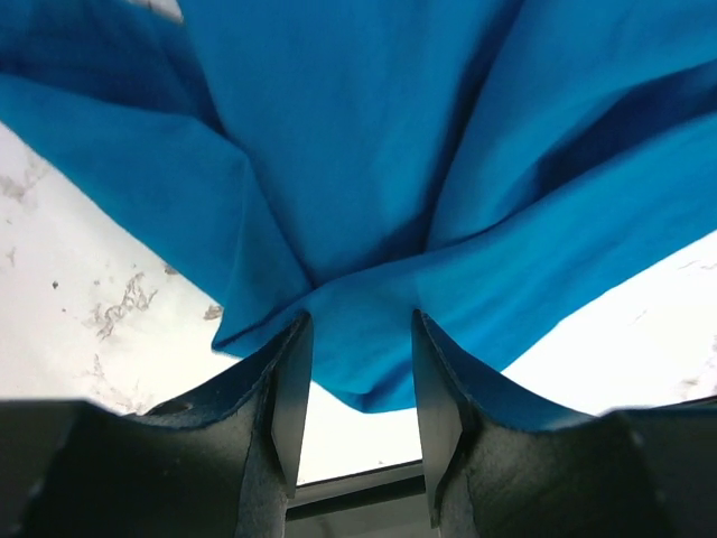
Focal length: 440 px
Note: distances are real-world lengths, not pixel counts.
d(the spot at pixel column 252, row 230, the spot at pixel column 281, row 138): 1.3 inches.
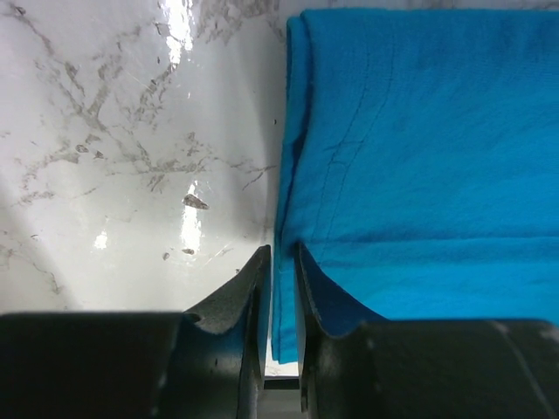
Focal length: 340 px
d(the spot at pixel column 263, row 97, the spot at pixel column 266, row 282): 2.4 inches.
